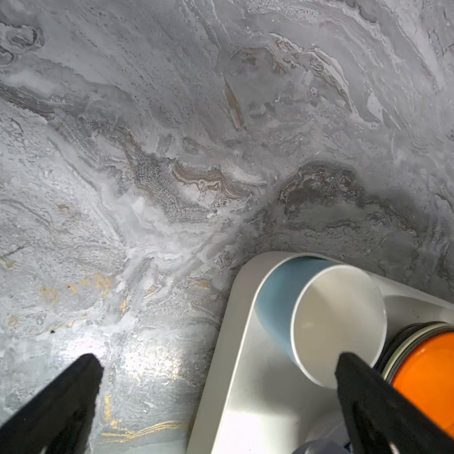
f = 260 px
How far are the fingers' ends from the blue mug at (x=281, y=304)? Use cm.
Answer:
10.8 cm.
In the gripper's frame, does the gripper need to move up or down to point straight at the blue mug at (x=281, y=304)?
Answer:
Down.
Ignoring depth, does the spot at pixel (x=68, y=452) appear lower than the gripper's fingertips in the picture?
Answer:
Yes.
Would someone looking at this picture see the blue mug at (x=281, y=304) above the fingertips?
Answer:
Yes.
